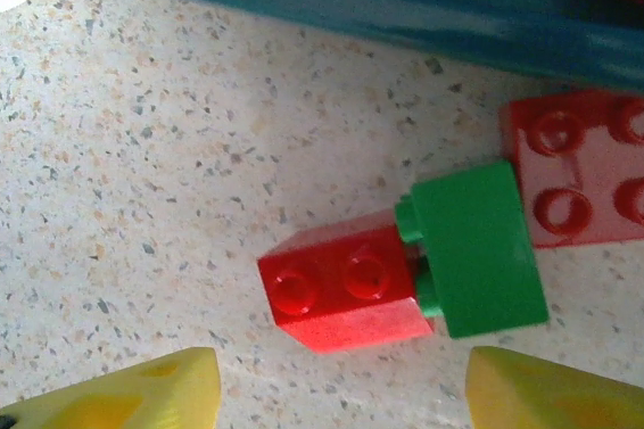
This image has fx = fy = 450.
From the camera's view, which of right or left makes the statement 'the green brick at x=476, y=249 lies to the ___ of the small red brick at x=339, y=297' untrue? left
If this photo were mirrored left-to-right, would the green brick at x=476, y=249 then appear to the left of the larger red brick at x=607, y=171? no
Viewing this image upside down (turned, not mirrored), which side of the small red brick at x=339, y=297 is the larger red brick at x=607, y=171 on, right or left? left
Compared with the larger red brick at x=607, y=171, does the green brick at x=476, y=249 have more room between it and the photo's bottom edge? no
